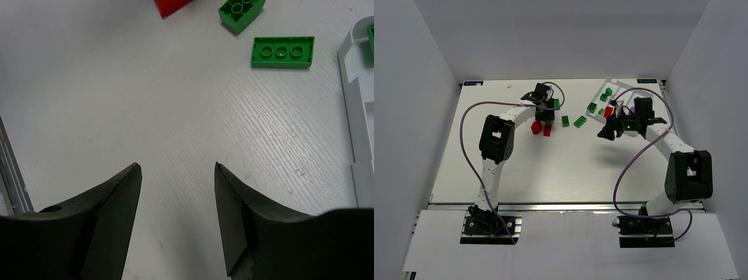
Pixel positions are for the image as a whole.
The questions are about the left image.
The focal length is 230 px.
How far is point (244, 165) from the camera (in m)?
0.258
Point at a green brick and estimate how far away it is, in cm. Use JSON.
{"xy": [240, 13], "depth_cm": 26.7}
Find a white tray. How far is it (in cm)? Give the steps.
Position in the image: (350, 88)
Opposite edges: (355, 24), (355, 199)
Size in pixels = 199 - 24 = 175 px
Physical size ≈ 16.8 cm
Distance = focal length * physical size / size in pixels = 230 * 16.8 / 175 = 22.1 cm
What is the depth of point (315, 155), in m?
0.238
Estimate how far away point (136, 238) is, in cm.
28.2
